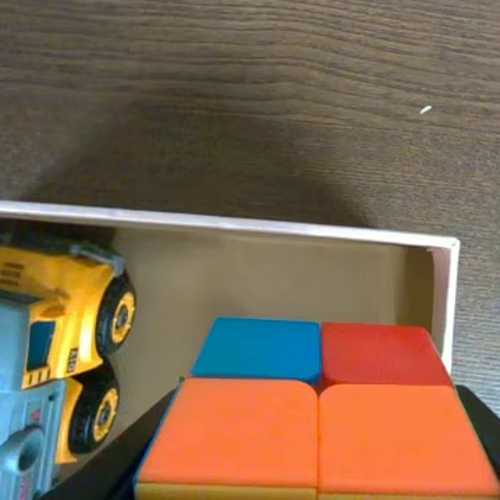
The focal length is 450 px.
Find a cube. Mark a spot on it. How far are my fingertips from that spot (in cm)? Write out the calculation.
Where the fingertips would meet: pixel (302, 413), depth ≈ 9.5 cm
Cube: pixel (401, 449), depth ≈ 6.9 cm
Ahead = object depth - fingertip depth = 6.9 - 9.5 = -2.6 cm
Right of the fingertips ≈ 1.5 cm
Down from the fingertips ≈ -0.4 cm
Straight-line distance = √(ahead² + right² + down²) = √((-2.6)² + 1.5² + (-0.4)²) = 3.0 cm
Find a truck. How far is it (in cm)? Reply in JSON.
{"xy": [6, 404], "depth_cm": 14.6}
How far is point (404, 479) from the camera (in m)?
0.06
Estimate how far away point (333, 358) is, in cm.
9.0
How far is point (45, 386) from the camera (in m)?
0.16
